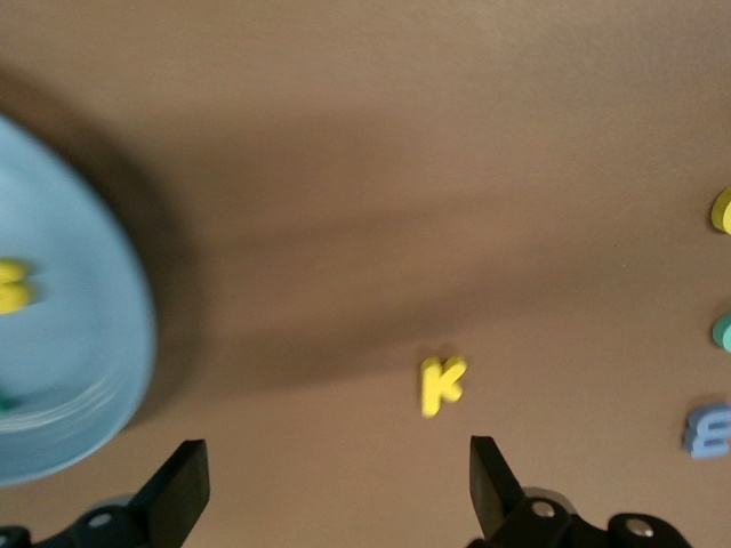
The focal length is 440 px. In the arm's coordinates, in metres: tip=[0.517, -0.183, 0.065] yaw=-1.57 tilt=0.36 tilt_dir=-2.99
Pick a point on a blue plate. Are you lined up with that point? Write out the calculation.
Blue plate: pixel (69, 343)
Going straight down, the gripper lands at: (340, 341)
Gap right in the picture ≈ -0.130 m
Gap up in the picture ≈ 0.010 m
Picture right, in the arm's axes = (cos(yaw), sin(yaw)) = (cos(-1.57), sin(-1.57)) = (0.001, -1.000)
Picture up, in the arm's axes = (-sin(yaw), cos(yaw)) = (1.000, 0.001)
Move = gap right * picture right + gap up * picture up = -0.130 * (0.001, -1.000) + 0.010 * (1.000, 0.001) = (0.010, 0.130) m
New position = tip + move = (0.517, -0.183) + (0.010, 0.130) = (0.527, -0.053) m
Distance to move = sqrt(0.010^2 + 0.130^2) = 0.130 m
Lined up (within 0.02 m)? 0.130 >= 0.02, so no
